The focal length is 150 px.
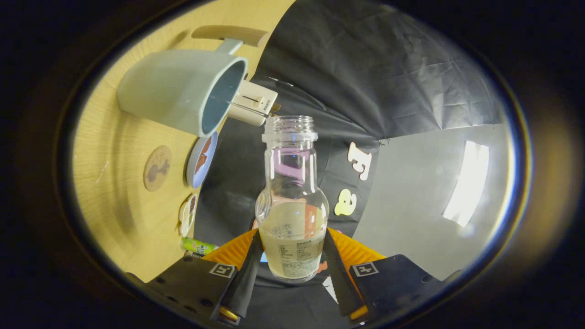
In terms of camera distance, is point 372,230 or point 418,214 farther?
point 372,230

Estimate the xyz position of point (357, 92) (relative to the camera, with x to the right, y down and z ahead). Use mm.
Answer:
(410, -601, 813)

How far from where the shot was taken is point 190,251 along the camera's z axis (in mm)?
356

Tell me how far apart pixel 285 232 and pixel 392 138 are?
1901 millimetres

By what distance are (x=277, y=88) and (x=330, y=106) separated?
0.44 m

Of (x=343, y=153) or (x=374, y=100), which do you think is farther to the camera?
(x=343, y=153)

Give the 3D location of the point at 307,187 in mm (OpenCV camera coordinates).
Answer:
(8, 14, 107)

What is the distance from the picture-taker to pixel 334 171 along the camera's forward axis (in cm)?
118.9

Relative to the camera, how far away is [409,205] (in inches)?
45.23

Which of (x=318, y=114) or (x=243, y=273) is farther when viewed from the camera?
(x=318, y=114)

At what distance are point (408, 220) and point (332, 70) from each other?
63.09 inches

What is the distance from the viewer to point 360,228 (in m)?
1.49

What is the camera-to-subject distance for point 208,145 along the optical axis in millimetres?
461

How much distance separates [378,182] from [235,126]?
154.9cm

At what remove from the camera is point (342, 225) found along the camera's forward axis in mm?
1259

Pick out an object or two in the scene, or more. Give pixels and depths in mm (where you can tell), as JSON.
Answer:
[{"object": "cup", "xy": [182, 89]}, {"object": "bottle", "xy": [292, 201], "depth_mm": 103}, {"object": "table", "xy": [114, 183]}, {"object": "coaster", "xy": [157, 168]}]

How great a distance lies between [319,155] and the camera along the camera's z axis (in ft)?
3.66

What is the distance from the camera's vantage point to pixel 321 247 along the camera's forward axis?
0.12 m
